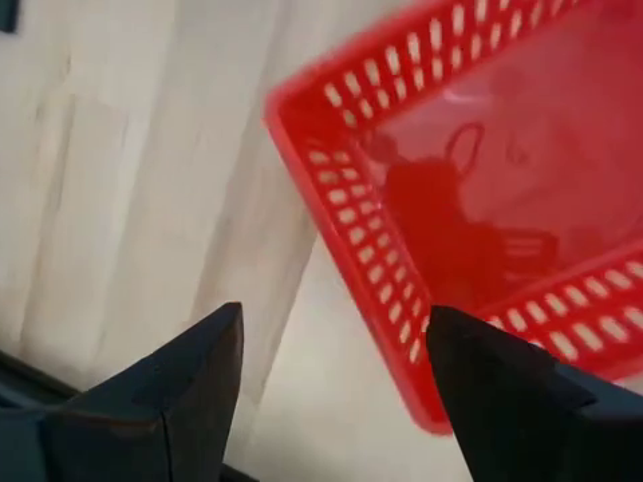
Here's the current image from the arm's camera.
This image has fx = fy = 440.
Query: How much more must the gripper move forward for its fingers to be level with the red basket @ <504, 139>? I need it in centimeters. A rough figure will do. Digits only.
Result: 7
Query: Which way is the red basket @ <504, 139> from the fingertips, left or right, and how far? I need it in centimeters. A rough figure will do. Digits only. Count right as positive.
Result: +7
